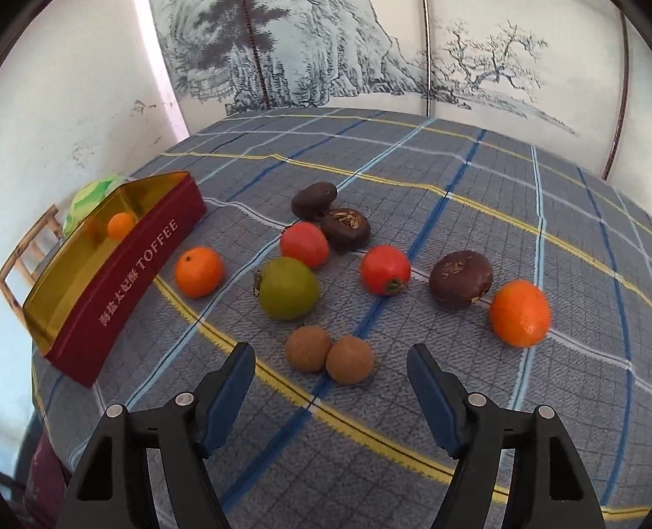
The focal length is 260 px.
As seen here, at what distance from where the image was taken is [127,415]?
2.21 inches

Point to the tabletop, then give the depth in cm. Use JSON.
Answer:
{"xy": [477, 176], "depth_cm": 26.2}

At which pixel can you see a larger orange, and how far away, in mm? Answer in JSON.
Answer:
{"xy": [519, 312], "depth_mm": 110}

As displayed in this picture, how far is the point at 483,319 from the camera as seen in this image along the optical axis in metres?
0.142

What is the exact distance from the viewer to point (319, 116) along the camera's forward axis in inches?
19.24

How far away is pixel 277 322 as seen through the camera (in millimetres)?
161

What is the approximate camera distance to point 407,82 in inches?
20.15

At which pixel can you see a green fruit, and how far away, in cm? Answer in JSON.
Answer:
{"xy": [288, 287], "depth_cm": 14.3}

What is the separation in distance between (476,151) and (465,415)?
38.0 centimetres

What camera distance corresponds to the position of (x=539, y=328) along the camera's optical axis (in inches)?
4.15

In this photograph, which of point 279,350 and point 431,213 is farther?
point 431,213

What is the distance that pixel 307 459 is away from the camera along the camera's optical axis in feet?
0.335

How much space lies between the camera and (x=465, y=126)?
40.0 cm

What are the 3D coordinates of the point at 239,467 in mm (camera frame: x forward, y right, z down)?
(99, -45, 103)

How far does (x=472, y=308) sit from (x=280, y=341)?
124 mm

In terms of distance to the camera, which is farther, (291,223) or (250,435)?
(291,223)

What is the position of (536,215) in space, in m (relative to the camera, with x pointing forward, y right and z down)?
(0.206, 0.219, -0.054)

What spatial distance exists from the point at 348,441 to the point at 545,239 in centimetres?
23.8

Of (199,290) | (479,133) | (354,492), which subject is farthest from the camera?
(479,133)

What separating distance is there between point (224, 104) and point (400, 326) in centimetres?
97.6
